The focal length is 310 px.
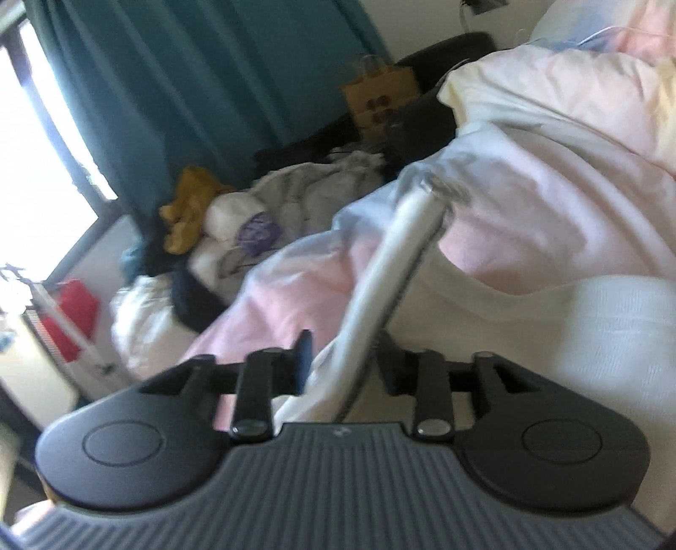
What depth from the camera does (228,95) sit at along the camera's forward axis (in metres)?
1.05

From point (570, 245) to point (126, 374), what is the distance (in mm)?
1250

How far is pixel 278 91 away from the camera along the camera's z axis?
1.14 metres

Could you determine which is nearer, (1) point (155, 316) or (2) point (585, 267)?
(2) point (585, 267)

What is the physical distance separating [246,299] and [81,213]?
1354 millimetres

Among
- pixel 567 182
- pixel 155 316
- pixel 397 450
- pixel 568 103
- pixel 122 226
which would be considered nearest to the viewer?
pixel 397 450

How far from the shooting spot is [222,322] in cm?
26.5

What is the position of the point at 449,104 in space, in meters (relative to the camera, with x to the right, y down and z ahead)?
(0.179, -0.273, 0.468)

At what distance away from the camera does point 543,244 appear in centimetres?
16.7

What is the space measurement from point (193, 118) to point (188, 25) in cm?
43.7

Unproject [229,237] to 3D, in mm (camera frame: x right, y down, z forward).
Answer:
(-280, -64, 724)

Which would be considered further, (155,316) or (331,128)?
(331,128)

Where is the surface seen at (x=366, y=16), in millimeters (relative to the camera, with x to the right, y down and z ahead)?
(103, -1215, 1187)

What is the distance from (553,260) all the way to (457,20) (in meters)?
1.26

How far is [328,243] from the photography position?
27.4 cm

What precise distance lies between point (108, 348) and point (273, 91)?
120.8 cm

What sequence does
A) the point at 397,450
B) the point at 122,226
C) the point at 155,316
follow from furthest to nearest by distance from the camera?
the point at 122,226 → the point at 155,316 → the point at 397,450

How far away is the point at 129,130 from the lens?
85.5cm

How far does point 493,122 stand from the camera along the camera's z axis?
0.35m

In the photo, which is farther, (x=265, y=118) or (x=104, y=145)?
(x=265, y=118)

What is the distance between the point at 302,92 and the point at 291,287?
3.978 feet

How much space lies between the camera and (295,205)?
0.77 m

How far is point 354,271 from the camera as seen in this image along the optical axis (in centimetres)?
24.1
